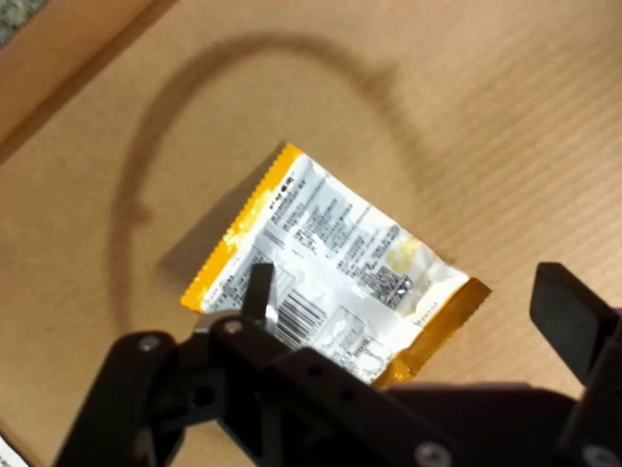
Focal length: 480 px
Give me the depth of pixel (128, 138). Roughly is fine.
about 23 cm
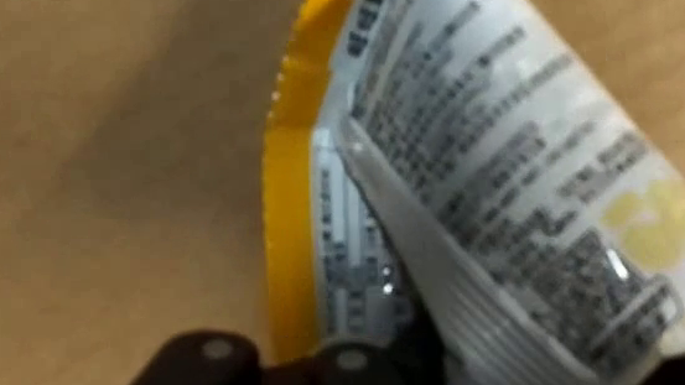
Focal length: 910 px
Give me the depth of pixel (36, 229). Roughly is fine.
about 19 cm
